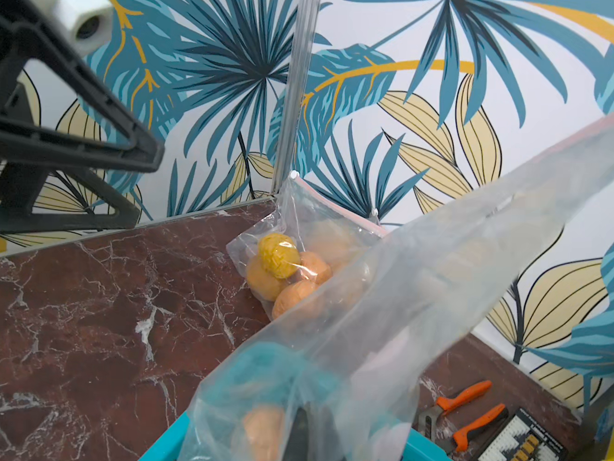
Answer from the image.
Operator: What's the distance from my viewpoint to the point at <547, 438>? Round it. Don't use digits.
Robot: Forty centimetres.
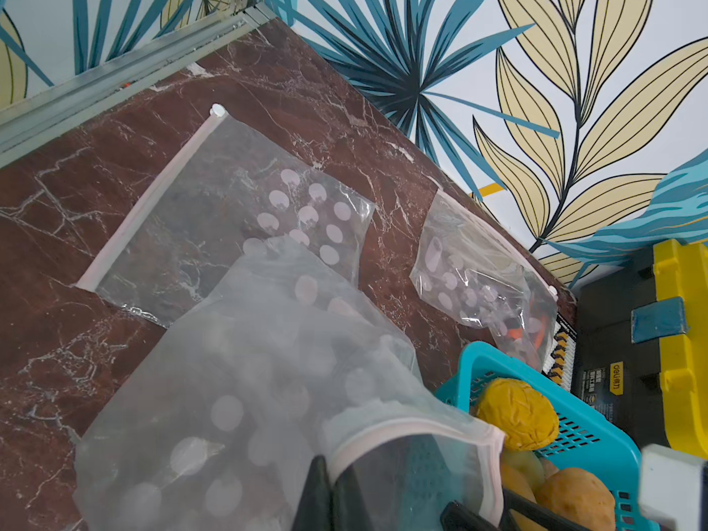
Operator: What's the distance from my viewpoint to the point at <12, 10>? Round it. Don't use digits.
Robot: Twenty-nine centimetres.
